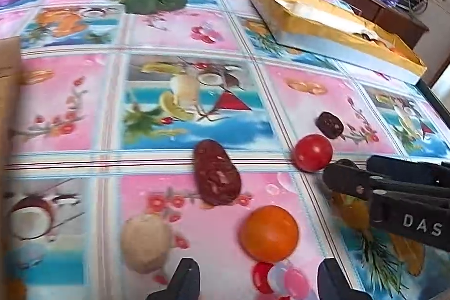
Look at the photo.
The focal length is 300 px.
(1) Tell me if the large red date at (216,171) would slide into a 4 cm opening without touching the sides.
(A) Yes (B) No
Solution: A
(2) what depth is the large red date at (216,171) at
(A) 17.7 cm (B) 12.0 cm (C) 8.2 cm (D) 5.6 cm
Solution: A
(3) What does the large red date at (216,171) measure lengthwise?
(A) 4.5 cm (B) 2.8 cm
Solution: A
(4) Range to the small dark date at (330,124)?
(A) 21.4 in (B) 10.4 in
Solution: B
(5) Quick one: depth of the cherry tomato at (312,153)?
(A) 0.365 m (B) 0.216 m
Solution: B
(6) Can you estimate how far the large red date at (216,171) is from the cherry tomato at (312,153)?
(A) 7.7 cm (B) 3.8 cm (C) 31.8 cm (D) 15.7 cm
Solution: A
